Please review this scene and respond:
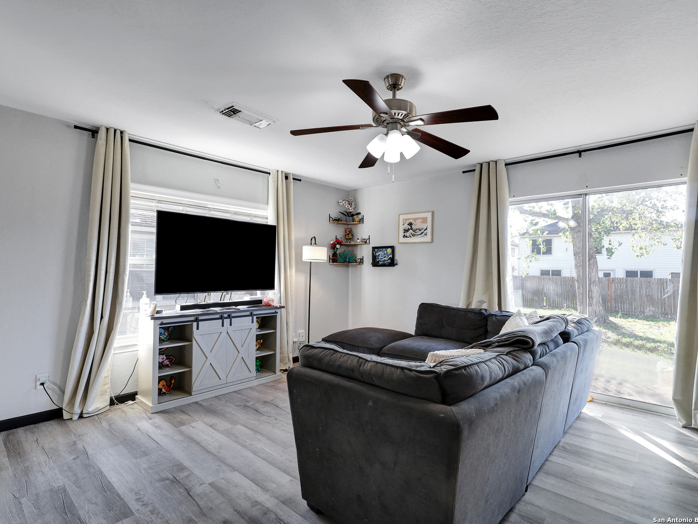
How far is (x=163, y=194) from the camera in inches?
152

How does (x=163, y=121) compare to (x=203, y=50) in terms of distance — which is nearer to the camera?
(x=203, y=50)

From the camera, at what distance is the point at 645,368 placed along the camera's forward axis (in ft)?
10.9

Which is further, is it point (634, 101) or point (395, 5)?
point (634, 101)

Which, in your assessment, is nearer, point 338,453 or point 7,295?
point 338,453

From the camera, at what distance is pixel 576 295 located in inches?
145

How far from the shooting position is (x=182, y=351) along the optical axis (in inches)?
148

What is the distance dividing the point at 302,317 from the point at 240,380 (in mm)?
1334

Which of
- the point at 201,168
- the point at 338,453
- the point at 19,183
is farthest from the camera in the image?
the point at 201,168

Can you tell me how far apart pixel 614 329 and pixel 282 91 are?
11.8 feet

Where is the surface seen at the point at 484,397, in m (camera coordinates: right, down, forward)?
(0.53, 0.52, 1.44)

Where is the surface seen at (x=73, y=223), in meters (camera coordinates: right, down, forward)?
(-2.32, -0.32, 3.30)

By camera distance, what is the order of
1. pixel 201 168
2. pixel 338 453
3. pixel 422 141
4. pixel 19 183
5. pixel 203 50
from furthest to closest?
pixel 201 168 > pixel 19 183 > pixel 422 141 > pixel 203 50 > pixel 338 453

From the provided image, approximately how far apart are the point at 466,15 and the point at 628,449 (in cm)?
293

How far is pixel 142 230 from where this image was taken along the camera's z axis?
12.4ft

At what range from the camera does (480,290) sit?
4176 millimetres

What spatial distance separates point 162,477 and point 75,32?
8.17ft

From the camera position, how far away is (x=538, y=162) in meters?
3.92

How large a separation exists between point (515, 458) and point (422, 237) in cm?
335

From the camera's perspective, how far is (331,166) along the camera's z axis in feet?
14.5

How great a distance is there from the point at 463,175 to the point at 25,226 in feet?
13.9

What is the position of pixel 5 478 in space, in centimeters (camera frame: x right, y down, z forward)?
(-200, 126, 230)

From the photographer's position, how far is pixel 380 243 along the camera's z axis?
5.34 metres
